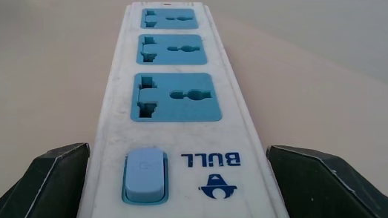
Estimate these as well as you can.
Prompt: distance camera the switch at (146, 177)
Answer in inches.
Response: 3.0 in

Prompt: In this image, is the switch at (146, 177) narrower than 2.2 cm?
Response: Yes

